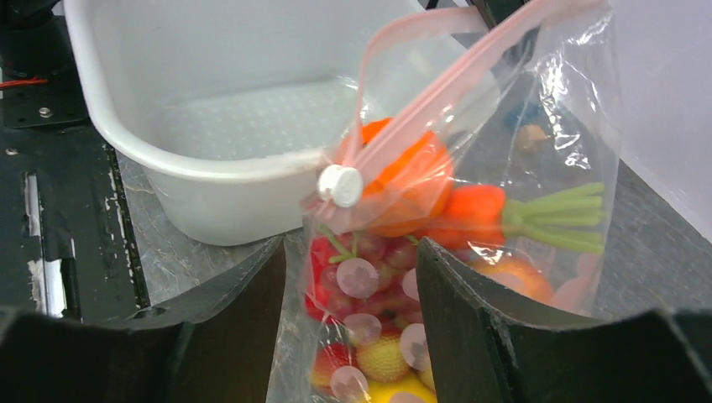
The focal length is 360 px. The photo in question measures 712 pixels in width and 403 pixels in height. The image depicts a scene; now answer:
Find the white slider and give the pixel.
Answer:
[340, 185]

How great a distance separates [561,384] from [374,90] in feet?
1.60

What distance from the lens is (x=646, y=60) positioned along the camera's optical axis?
562 mm

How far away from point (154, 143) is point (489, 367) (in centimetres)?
40.9

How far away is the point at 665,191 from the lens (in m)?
0.57

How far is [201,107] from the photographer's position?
0.44 metres

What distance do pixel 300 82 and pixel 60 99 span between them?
10.82 inches

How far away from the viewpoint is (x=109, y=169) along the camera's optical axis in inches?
14.38

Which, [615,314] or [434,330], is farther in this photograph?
[615,314]

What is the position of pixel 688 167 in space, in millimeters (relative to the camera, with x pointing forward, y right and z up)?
(548, 509, 54)

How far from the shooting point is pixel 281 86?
49.5 cm

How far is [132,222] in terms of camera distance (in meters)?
0.34

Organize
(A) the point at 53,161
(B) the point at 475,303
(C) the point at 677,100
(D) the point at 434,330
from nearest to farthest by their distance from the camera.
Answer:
(B) the point at 475,303 < (D) the point at 434,330 < (A) the point at 53,161 < (C) the point at 677,100

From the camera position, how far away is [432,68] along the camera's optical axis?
1.368 feet

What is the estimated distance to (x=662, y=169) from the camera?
0.58 metres

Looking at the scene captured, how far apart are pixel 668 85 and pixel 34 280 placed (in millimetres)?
815

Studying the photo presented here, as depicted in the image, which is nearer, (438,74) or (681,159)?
(438,74)

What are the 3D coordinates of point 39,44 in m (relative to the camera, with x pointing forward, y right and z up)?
(0.372, -0.325, 0.164)
